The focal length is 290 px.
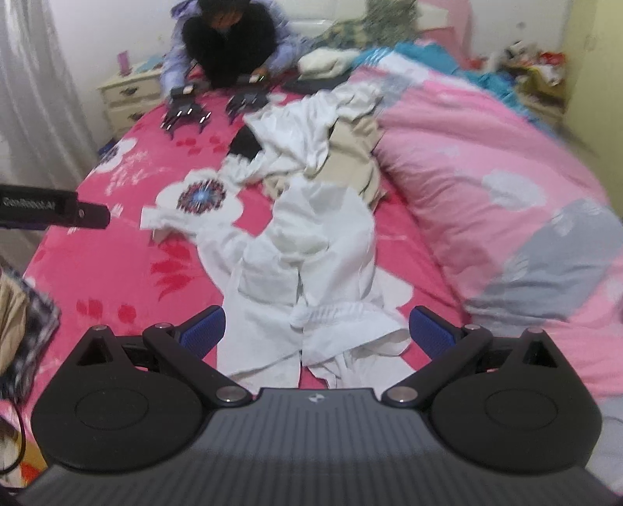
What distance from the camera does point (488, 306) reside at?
0.381 m

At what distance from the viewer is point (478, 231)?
0.407 meters

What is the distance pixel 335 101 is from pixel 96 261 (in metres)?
0.634

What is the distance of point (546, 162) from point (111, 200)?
1005 mm

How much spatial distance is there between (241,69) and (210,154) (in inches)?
15.01

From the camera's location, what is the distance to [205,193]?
0.625 m

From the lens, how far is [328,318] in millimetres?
410

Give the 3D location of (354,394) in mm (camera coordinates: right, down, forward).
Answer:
(8, 32, 60)

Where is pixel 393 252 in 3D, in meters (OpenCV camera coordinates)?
(0.137, 0.001, 0.520)

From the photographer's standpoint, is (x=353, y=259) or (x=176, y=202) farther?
(x=176, y=202)

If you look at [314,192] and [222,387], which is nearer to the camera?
[222,387]

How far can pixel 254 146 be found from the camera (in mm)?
631

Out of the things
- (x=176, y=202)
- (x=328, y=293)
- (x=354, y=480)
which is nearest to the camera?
(x=354, y=480)

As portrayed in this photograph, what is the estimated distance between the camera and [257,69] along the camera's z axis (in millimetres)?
842

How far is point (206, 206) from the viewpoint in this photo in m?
0.599

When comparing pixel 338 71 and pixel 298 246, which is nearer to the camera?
pixel 298 246

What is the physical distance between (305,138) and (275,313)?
362 millimetres

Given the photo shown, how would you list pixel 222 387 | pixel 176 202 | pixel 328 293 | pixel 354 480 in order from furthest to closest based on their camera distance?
pixel 176 202
pixel 328 293
pixel 222 387
pixel 354 480

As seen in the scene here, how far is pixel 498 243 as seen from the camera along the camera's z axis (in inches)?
14.64

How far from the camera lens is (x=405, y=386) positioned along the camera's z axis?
0.200ft

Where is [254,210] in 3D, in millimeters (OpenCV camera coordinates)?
(-129, -84, 586)

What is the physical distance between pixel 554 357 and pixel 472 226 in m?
0.403

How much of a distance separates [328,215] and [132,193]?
52.4cm
